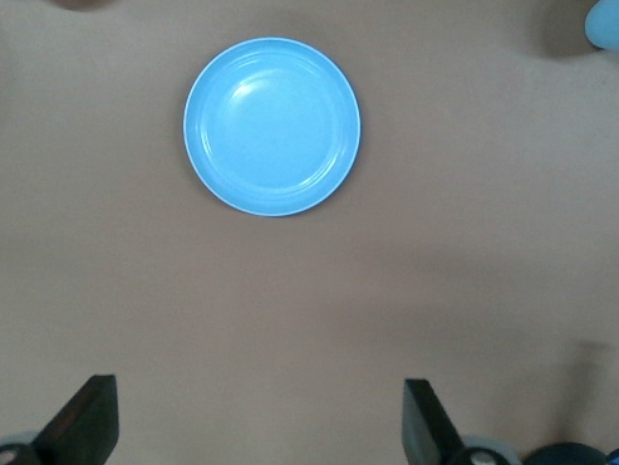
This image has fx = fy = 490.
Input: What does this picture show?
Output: A round, plain blue plate lies on a beige-grey surface, with dark gripper fingers at the bottom corners and part of a rounded blue object at the top right edge.
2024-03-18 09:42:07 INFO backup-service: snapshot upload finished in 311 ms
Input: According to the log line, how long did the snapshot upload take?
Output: 311 ms
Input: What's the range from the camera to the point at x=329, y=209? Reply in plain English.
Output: About 58.8 centimetres from the camera.
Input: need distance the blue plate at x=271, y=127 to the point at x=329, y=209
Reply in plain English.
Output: 11.9 centimetres
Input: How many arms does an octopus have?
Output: An octopus has eight arms.
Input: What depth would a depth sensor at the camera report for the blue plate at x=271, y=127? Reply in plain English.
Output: It's 55.9 centimetres away.
